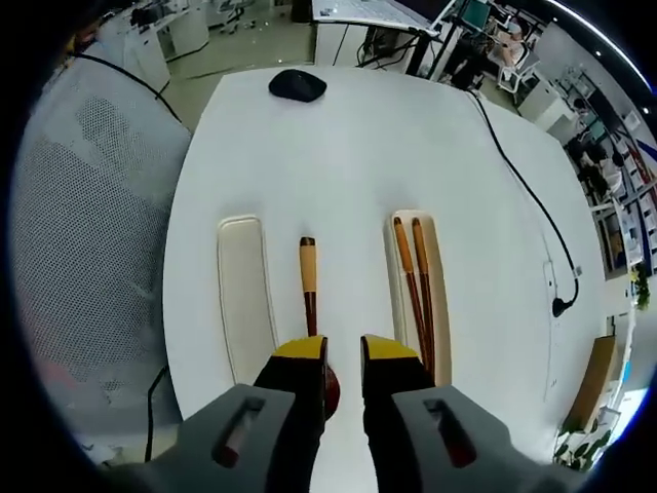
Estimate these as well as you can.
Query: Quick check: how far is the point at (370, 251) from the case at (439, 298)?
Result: 9.0 cm
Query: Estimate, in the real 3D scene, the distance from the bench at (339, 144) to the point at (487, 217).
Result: 23.9 cm
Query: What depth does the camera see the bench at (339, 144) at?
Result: 27.1 cm
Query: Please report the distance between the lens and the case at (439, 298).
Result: 20.1 cm
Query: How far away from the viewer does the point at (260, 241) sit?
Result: 21.7 cm
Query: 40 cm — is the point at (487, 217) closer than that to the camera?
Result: Yes
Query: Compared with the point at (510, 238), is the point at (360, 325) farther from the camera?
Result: No
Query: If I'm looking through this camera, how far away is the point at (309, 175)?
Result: 25.0 cm
